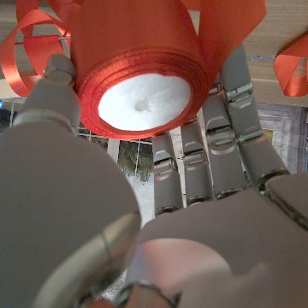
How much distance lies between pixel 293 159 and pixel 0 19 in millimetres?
802

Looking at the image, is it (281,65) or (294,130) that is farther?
(294,130)

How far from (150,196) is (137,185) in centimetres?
5.6

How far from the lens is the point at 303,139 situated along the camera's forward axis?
588mm

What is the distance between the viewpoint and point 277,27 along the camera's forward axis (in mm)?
281

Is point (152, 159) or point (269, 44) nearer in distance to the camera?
point (269, 44)

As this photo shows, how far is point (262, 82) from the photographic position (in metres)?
0.467

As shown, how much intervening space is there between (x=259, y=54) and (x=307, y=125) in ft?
1.255

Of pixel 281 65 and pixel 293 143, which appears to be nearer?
pixel 281 65

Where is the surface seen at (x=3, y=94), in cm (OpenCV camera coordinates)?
(-21.7, -7.8, 28.1)

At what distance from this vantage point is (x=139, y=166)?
66.7 cm

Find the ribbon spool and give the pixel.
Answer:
[136, 73]

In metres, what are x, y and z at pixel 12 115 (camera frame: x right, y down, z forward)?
(-0.570, -0.140, 0.783)

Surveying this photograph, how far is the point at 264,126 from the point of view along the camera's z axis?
60.5 centimetres

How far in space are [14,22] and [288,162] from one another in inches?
30.24

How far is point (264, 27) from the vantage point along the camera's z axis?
28.5 cm

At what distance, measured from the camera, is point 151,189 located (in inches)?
25.80

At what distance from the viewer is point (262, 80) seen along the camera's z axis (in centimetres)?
45.3
